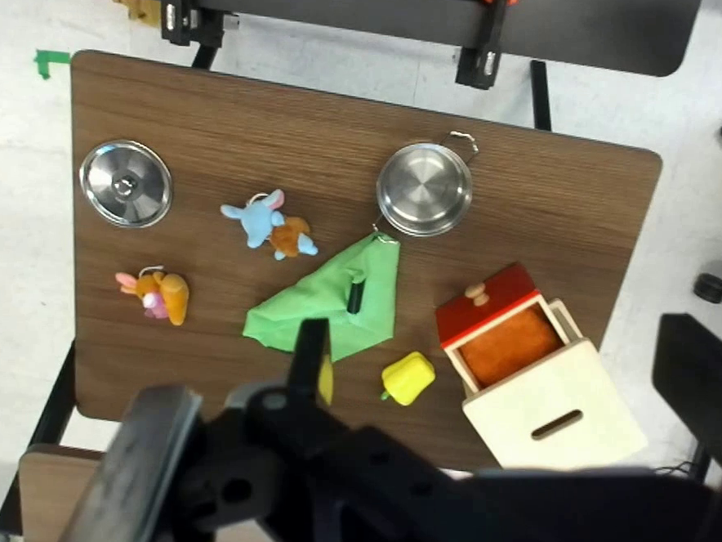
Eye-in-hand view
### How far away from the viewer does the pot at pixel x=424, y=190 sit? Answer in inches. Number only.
25.6

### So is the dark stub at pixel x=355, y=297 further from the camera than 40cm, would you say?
yep

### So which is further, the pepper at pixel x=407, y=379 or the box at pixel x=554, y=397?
pepper

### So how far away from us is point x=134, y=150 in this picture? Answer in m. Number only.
0.655

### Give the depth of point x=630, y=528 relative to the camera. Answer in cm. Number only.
8.4

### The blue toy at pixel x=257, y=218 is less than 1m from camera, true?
yep

